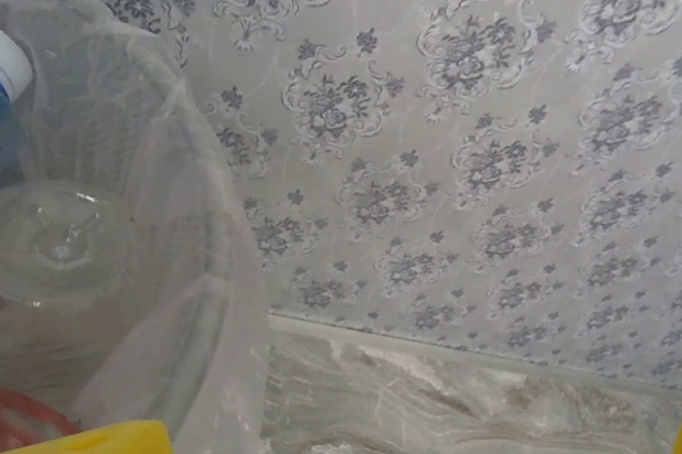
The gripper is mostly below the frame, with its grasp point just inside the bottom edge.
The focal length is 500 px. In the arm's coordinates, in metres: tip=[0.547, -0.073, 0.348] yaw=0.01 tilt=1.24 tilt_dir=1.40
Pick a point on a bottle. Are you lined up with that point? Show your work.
Bottle: at (10, 145)
Spot straight below the gripper: below the picture
Gap right in the picture ≈ -0.137 m
Gap up in the picture ≈ 0.132 m
Picture right, in the arm's axes = (cos(yaw), sin(yaw)) = (cos(0.01), sin(0.01)) = (1.000, 0.010)
Picture up, in the arm's axes = (-sin(yaw), cos(yaw)) = (-0.010, 1.000)
Move = gap right × picture right + gap up × picture up = -0.137 × (1.000, 0.010) + 0.132 × (-0.010, 1.000) = (-0.138, 0.131) m
New position = tip + move = (0.547, -0.073) + (-0.138, 0.131) = (0.409, 0.058) m
Length of the move = √((-0.138)² + 0.131²) = 0.190 m
Lined up (within 0.02 m)? 0.190 ≥ 0.02, so no
